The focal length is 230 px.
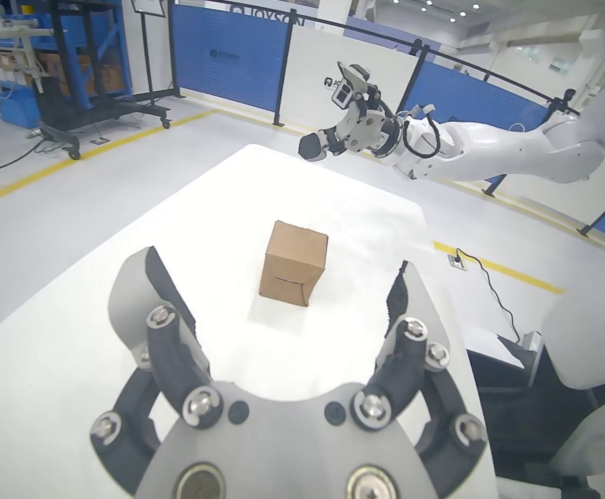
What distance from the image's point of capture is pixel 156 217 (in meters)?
0.400

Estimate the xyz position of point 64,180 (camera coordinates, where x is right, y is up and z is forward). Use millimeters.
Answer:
(-1444, 472, 1354)

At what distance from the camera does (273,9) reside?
7.487ft

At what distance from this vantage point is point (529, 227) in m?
2.266

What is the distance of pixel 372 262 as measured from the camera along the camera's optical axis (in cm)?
45.5

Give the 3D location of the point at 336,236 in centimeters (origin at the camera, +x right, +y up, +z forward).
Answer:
(10.1, 3.7, 48.7)

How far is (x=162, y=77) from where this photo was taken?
281.7cm

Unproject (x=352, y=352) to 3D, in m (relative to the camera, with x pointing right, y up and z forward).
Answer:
(0.087, -0.135, 0.305)

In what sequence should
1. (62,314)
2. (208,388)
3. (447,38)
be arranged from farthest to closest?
1. (447,38)
2. (62,314)
3. (208,388)

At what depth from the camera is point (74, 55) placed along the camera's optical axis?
155.9 centimetres

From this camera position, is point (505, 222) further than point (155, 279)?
Yes

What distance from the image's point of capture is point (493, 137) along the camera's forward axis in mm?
376

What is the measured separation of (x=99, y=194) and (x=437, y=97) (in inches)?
126.31

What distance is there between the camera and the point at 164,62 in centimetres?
275.7

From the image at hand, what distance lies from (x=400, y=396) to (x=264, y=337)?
0.802 feet

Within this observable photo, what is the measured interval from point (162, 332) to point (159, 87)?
3.889 metres

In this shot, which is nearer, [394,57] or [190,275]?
[190,275]

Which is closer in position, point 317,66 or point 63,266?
point 63,266

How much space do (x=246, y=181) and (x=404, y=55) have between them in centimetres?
277.4

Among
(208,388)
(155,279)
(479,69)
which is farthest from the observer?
(479,69)

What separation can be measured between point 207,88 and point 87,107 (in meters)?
1.683

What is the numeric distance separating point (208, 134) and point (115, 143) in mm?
868

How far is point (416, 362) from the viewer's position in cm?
7.2
